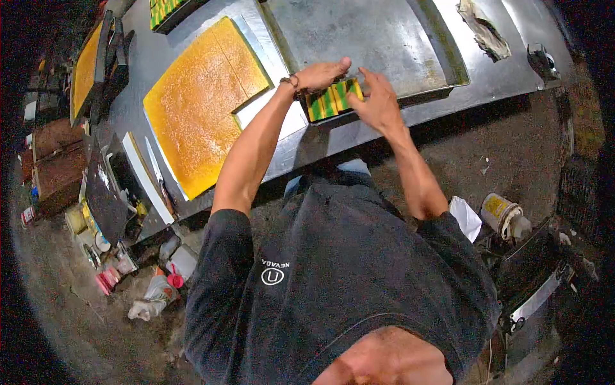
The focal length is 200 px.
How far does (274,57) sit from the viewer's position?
41.4 cm

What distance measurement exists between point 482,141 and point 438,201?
1.46 m

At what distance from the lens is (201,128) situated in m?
0.47

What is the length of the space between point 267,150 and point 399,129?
0.23m

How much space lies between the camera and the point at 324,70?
298 millimetres

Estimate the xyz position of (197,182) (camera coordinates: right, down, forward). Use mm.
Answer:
(-353, -29, 538)

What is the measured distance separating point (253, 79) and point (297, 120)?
0.525 feet

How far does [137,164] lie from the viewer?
0.55m

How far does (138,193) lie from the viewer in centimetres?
60.6

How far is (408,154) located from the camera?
0.32 meters

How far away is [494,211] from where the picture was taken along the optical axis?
3.519 feet

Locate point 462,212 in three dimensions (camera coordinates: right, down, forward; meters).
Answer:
(1.160, 0.160, 1.179)

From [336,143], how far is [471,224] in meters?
1.34

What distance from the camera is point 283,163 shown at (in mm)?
524

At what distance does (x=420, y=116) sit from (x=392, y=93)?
0.21 metres

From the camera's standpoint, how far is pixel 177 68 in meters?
0.40

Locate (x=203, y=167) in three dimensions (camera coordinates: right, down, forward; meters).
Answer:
(-0.318, -0.072, 0.514)
